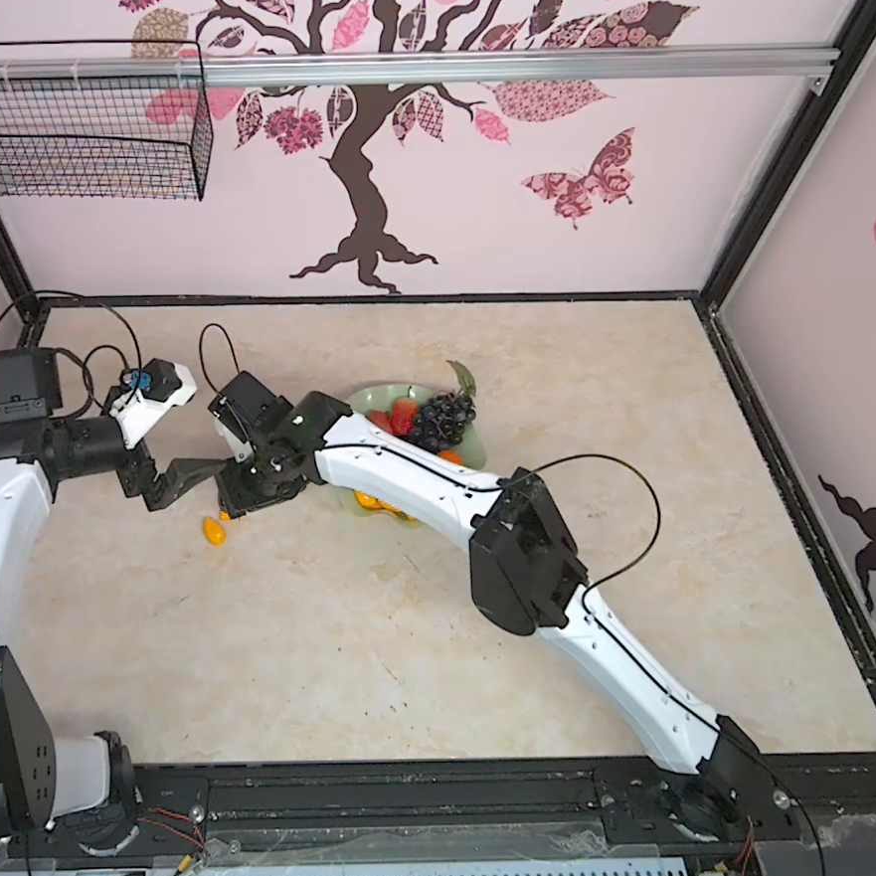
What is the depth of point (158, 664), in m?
0.872
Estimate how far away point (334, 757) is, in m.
0.794
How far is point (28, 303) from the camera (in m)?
1.224
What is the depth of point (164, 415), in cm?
69.5
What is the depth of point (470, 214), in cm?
116.6
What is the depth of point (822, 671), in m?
0.856
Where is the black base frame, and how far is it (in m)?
(873, 838), 0.743 m
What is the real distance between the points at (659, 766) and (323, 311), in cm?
81.2
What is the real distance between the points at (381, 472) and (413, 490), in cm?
3.6
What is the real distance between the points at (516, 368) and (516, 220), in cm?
24.1
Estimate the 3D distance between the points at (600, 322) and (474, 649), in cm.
60.0
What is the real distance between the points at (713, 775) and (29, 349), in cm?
72.8
